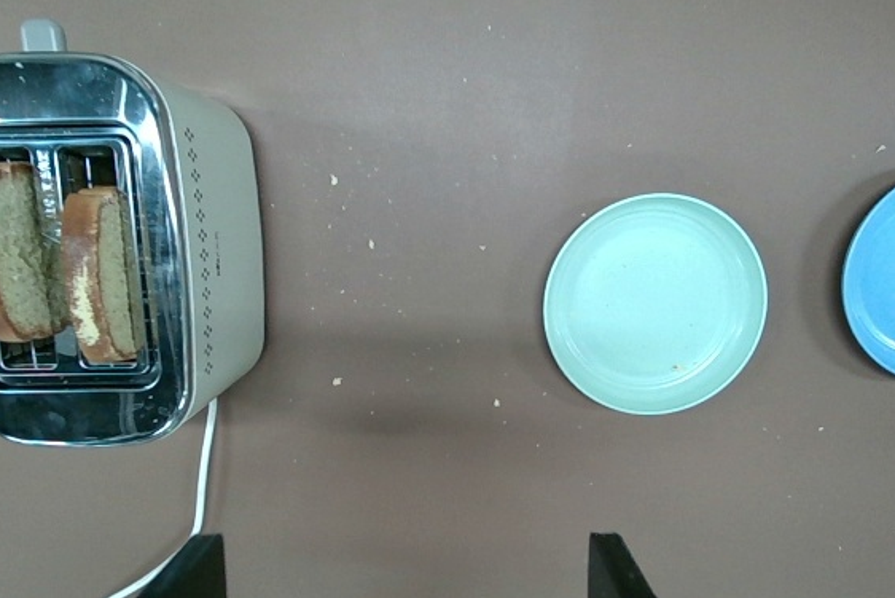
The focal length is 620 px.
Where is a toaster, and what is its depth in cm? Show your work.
Position in the image: (80, 115)
Edge pixels: (86, 55), (110, 443)
Span in pixels = √((110 − 86)² + (443 − 55)²) = 389 px
True span ≈ 24.1 cm
Distance = focal length × true span / span in pixels = 620 × 24.1 / 389 = 38.4 cm
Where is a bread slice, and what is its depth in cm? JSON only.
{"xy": [5, 262], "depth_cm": 34.6}
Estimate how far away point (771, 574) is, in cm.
61.3
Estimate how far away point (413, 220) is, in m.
0.55
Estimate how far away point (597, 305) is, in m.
0.56
